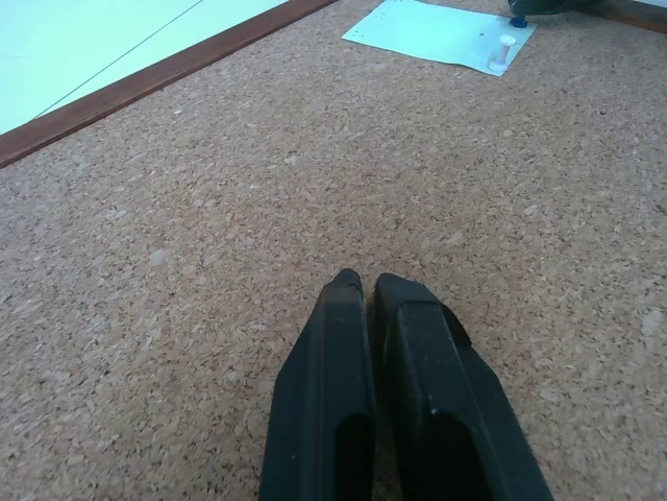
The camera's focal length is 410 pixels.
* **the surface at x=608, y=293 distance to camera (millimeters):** 99
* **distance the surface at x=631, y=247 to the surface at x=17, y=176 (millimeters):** 195
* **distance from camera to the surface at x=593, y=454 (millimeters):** 79
